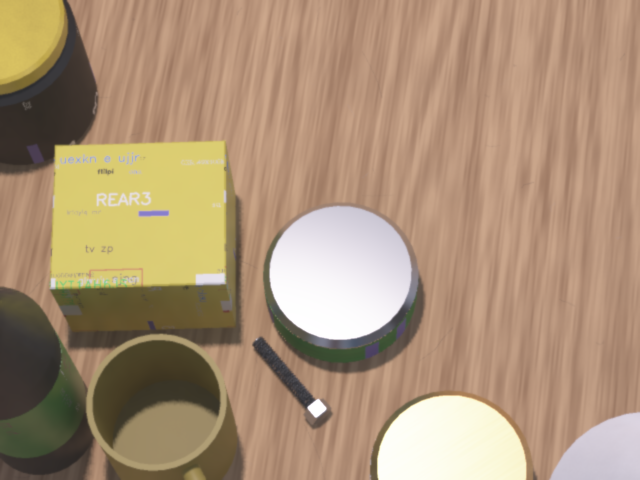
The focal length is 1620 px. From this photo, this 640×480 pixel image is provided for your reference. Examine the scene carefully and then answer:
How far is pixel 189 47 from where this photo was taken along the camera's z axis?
3.192ft

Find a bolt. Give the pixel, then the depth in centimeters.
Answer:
(293,383), 88.7 centimeters

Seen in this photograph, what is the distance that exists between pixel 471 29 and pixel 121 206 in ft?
0.827

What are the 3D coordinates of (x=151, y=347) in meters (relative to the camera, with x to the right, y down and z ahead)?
(-0.087, 0.055, 0.837)

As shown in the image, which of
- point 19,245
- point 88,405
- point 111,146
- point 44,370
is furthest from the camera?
point 19,245

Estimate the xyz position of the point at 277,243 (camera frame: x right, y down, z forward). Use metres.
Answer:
(-0.023, 0.002, 0.889)

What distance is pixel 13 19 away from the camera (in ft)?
2.839

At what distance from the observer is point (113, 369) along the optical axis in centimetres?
83.6

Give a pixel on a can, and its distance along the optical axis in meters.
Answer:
[340,282], 0.880 meters

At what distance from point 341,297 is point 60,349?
0.167 meters

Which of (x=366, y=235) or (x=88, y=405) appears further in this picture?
(x=366, y=235)

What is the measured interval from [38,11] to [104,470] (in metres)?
0.250

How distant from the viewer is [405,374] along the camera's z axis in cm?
89.7

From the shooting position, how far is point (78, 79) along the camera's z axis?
2.965 ft

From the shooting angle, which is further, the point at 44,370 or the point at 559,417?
the point at 559,417

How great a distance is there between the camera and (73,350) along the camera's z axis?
90.6cm

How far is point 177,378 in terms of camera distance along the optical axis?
891 mm

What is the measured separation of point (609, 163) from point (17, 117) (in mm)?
338

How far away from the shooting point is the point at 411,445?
846mm
